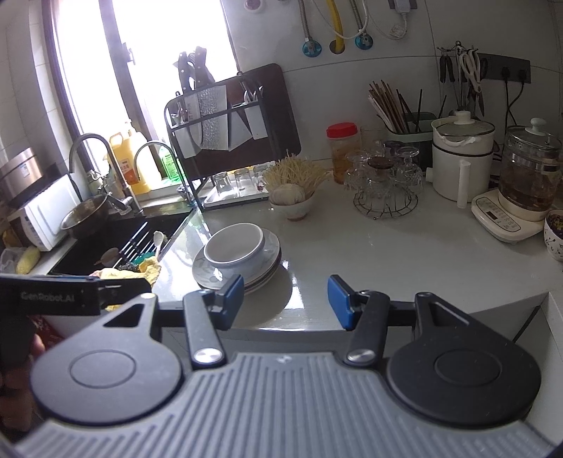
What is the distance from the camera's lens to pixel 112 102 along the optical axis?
976 millimetres

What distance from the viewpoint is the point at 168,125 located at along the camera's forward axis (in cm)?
66.6

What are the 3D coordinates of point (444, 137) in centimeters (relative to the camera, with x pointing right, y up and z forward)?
(36.7, 18.2, 50.3)

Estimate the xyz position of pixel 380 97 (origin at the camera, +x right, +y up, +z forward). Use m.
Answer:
(0.256, 0.321, 0.619)

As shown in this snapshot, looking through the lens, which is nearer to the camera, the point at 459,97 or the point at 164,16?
the point at 459,97

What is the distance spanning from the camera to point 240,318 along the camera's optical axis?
1.425 feet

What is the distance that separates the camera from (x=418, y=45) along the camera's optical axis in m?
0.58

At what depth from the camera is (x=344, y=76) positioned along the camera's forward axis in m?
0.69

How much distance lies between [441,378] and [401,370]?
1.0cm

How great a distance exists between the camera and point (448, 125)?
0.51 metres

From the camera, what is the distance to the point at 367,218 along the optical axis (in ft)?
1.96

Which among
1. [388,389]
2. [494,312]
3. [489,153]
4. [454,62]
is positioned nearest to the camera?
[388,389]

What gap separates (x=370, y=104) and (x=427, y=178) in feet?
0.92

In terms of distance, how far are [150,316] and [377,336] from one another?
0.226 ft

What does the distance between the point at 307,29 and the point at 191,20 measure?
1.482 feet

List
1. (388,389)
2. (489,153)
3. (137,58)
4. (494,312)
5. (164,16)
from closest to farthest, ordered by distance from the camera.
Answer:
(388,389) → (494,312) → (489,153) → (164,16) → (137,58)

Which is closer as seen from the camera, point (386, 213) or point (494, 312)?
point (494, 312)

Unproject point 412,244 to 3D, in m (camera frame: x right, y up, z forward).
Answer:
(0.261, -0.058, 0.488)

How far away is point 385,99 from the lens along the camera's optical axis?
0.62 metres

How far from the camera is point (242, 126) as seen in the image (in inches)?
26.97

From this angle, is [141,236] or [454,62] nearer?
[454,62]

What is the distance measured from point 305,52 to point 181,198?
704 millimetres

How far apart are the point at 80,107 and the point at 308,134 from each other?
1.27m
